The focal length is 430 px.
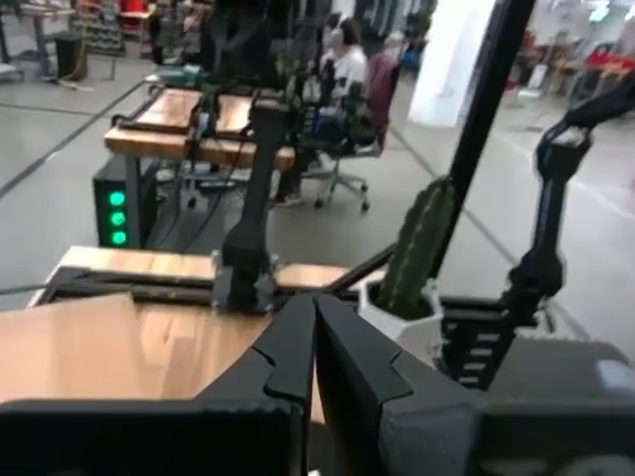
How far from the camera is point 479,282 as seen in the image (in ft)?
10.096

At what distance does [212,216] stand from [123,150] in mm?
1118

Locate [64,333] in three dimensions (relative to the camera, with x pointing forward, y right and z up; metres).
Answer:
(0.539, -0.336, -0.128)

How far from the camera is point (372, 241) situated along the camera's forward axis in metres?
3.235

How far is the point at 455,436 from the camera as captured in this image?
0.136ft

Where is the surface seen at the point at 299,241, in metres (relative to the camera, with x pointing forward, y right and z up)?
(3.074, -0.134, -0.024)

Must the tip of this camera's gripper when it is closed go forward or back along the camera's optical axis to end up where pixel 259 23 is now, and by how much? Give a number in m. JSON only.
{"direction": "forward", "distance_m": 0.344}

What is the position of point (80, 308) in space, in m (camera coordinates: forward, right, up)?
(0.588, -0.342, -0.102)

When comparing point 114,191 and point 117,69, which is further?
point 117,69

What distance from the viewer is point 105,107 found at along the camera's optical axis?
5078 millimetres

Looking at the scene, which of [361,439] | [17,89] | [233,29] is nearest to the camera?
[361,439]

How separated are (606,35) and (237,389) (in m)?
6.660

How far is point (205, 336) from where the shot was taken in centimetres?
79.0

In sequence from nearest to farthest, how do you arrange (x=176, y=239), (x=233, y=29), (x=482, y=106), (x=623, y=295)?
(x=233, y=29) < (x=482, y=106) < (x=176, y=239) < (x=623, y=295)

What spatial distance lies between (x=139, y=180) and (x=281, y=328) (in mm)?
2366

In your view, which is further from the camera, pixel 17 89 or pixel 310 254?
pixel 17 89

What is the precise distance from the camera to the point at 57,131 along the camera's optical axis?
4.274 m

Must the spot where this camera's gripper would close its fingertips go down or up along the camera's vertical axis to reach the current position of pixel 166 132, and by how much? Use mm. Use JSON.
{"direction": "up", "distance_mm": 506}

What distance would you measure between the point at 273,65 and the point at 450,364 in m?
0.790

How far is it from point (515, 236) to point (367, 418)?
4.161 meters

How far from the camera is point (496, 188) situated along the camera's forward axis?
16.062ft

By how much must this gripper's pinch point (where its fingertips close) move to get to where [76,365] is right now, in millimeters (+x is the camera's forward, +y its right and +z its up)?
(390, -298, -137)

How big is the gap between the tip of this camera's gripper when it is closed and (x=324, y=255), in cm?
281.9

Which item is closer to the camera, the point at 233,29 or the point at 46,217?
the point at 233,29

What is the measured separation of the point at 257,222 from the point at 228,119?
4.821 ft

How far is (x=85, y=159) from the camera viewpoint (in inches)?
146.74

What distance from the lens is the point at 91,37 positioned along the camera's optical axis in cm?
571.7
